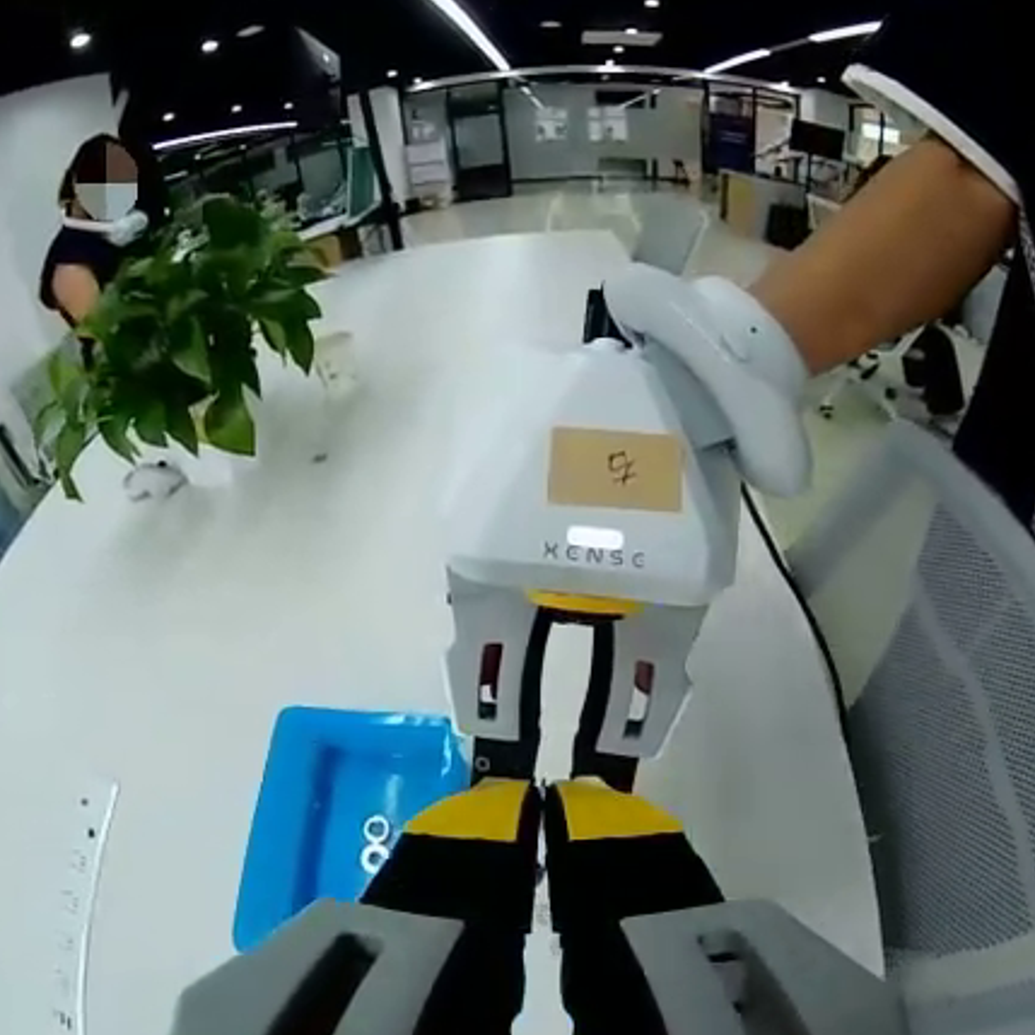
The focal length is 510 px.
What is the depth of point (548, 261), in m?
1.08
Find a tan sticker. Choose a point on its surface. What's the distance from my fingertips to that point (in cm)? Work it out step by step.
Where the fingertips would meet: pixel (552, 793), depth ≈ 11.6 cm
Tan sticker: pixel (601, 466), depth ≈ 9.6 cm
Forward = object depth - fingertip depth = 9.6 - 11.6 = -2.0 cm
Right of the fingertips ≈ 0.9 cm
Down from the fingertips ≈ -7.5 cm
Straight-line distance = √(forward² + right² + down²) = √((-2.0)² + 0.9² + (-7.5)²) = 7.8 cm
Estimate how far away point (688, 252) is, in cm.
79.2
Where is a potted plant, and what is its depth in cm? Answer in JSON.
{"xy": [167, 370], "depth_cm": 37.4}
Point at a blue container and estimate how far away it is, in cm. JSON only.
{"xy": [348, 778], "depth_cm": 30.3}
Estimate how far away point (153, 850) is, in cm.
25.4
